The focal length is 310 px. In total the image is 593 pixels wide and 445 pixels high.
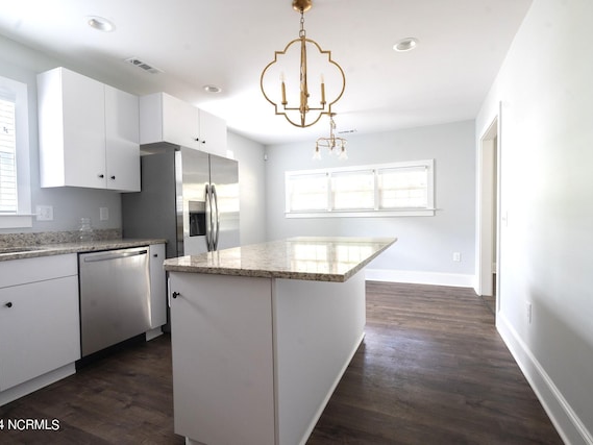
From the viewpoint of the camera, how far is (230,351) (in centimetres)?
133

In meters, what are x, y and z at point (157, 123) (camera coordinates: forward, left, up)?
(2.92, 1.29, 0.92)

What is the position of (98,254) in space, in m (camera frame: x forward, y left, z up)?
(2.32, 1.46, -0.24)

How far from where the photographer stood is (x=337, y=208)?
5.41 metres

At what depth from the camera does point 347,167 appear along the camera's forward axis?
17.3ft

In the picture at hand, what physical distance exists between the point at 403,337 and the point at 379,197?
9.13ft

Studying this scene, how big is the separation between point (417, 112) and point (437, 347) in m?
2.95

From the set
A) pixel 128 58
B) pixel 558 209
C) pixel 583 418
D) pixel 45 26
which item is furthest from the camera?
pixel 128 58

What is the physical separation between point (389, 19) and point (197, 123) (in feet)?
6.99

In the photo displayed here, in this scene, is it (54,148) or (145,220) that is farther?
(145,220)

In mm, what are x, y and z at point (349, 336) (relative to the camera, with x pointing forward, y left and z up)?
(2316, -398, -848)

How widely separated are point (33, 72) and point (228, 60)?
153cm

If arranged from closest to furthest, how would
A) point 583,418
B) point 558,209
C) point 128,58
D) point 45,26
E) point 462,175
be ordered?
point 583,418
point 558,209
point 45,26
point 128,58
point 462,175

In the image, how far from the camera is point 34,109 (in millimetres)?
2476

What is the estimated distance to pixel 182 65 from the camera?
9.01 ft

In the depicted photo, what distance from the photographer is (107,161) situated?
106 inches

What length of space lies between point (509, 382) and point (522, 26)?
95.1 inches

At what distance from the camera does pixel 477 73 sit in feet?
9.68

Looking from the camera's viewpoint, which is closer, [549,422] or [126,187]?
[549,422]

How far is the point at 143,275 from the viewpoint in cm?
268

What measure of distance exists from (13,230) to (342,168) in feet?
14.0

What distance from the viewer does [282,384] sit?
129 centimetres

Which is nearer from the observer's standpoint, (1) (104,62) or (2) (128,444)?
(2) (128,444)
